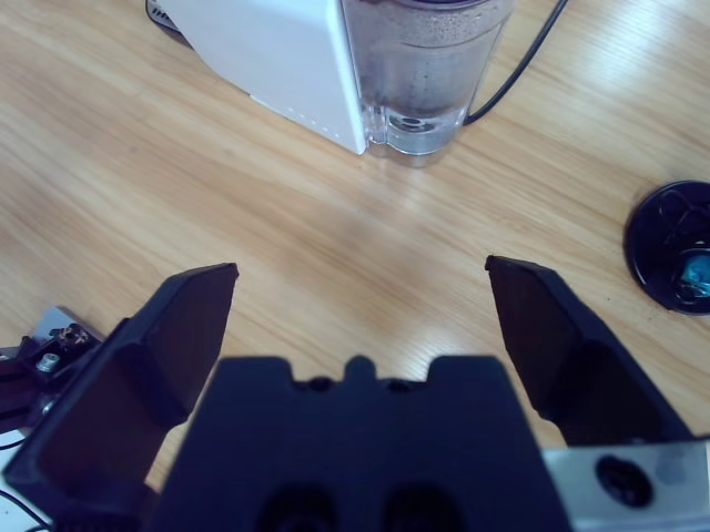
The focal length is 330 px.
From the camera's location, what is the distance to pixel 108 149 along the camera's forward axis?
327 millimetres

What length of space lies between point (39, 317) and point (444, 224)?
1.328 feet

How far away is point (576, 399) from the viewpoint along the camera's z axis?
7.9 centimetres

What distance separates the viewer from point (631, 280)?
0.271 meters

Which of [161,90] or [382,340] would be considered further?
[161,90]

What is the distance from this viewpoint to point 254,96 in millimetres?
310

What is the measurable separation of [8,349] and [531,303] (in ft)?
1.393

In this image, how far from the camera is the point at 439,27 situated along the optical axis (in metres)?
0.140

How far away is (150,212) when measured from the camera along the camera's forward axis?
0.317 m

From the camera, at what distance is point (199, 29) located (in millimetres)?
243

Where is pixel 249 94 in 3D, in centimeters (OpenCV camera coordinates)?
(-11.0, -17.9, 31.6)

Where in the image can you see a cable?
[521,67]

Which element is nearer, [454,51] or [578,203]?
[454,51]

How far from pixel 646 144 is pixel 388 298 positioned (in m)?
0.257

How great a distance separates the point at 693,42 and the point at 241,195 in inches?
17.19

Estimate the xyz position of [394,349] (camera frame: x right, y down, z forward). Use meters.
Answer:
(0.027, 0.059, 0.285)

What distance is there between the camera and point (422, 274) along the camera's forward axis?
28.8 cm

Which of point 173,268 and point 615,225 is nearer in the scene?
point 615,225
